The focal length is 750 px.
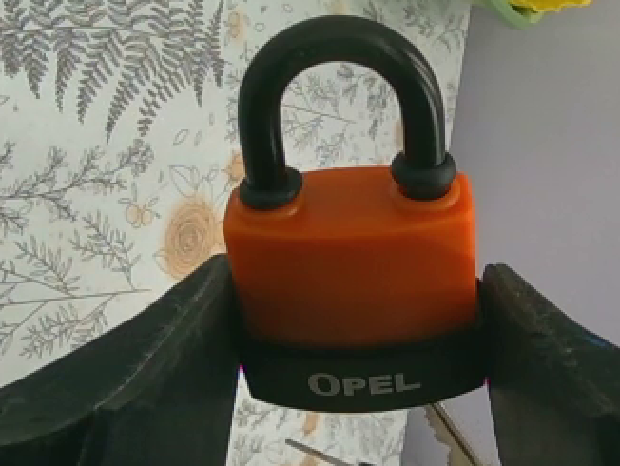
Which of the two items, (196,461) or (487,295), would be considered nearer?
(196,461)

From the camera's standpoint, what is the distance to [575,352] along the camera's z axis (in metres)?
0.095

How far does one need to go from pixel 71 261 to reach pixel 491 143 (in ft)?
1.654

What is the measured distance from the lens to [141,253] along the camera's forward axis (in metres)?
0.381

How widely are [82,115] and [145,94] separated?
40 millimetres

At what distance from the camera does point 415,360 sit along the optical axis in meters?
0.131

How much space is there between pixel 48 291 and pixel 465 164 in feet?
1.674

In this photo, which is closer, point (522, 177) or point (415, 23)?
point (415, 23)

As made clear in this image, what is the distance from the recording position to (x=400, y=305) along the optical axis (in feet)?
0.418

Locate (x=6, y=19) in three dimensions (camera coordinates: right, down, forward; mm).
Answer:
(-118, -83, 295)

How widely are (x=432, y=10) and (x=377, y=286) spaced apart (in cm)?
57.3

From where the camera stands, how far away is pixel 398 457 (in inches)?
28.71

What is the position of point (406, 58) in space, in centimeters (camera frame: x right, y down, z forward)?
(1.4, -2.6, 10.7)

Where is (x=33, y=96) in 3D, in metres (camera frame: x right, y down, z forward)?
(-0.113, -0.056, 0.312)

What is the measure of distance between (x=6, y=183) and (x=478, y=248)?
0.525m

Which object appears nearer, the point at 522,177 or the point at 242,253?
the point at 242,253

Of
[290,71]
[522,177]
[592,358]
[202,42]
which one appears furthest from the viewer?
[522,177]

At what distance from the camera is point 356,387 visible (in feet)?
0.441

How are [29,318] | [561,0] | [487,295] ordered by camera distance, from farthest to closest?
[561,0], [29,318], [487,295]

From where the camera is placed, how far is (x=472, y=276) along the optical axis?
129 millimetres

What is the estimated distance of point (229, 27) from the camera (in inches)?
16.18

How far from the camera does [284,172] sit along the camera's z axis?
0.419ft

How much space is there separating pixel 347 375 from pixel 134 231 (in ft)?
0.851
